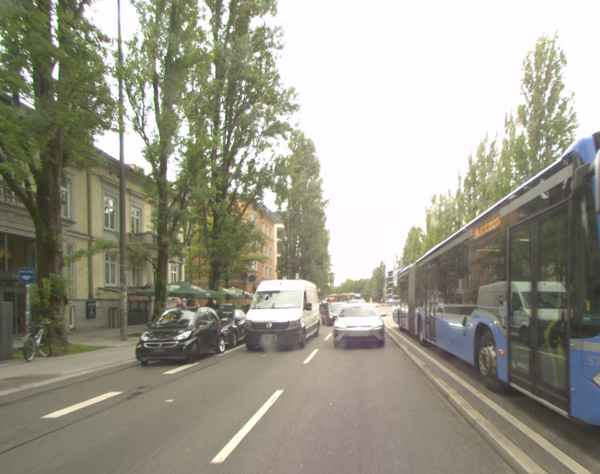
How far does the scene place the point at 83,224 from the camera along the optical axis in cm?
2402

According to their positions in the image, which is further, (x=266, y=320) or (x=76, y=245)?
(x=76, y=245)

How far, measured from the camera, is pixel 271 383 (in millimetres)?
7430

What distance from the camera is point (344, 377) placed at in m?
7.53

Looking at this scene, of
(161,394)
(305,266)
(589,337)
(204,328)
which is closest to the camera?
(589,337)

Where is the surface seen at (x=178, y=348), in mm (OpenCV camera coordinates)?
(-3092, 2904, 9527)

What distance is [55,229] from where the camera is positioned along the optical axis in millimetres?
13135

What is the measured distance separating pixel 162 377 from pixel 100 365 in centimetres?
284

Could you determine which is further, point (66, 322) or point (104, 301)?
point (104, 301)

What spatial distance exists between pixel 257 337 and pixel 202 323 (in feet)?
5.73

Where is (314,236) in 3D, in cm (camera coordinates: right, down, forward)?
(246, 9, 5698)

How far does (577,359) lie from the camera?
2.74 metres

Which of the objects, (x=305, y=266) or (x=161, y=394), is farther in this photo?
(x=305, y=266)

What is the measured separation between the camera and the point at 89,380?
8.67 meters

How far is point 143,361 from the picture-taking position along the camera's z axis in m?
9.43

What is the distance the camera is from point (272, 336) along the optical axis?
11620 millimetres

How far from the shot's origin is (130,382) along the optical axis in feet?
27.2

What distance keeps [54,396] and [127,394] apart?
1424mm

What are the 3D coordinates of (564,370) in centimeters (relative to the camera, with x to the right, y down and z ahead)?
(242, 118, 283)

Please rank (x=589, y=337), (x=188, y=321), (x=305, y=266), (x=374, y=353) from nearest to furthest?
(x=589, y=337), (x=374, y=353), (x=188, y=321), (x=305, y=266)

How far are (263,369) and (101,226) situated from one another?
20.3 metres

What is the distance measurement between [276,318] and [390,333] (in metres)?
7.01

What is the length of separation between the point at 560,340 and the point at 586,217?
3.82 ft
